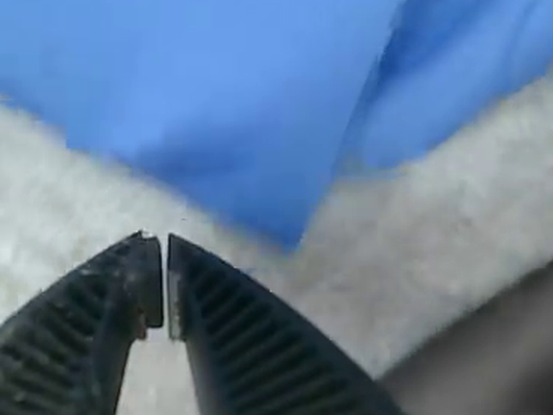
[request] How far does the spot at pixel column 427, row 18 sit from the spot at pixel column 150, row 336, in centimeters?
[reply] approx 9.0 cm
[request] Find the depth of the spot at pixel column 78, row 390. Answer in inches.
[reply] About 3.6 in from the camera.
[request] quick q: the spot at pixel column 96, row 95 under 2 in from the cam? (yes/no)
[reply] no
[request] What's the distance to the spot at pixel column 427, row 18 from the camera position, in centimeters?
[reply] 12.3 cm.
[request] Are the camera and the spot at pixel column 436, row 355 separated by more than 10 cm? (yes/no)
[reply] yes
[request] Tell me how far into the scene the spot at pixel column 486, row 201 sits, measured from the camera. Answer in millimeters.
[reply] Roughly 143 mm from the viewpoint.
